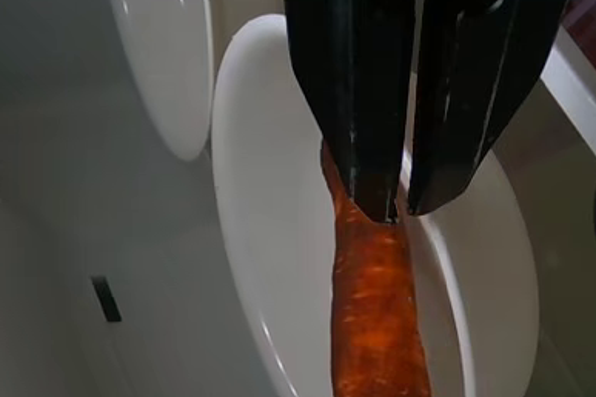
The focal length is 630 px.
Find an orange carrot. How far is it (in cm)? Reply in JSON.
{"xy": [379, 366], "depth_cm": 13.3}
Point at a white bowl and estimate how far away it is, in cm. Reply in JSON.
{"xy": [257, 211], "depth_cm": 24.9}
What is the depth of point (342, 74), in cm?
7.1
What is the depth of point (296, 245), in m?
0.253
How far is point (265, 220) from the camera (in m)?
0.251
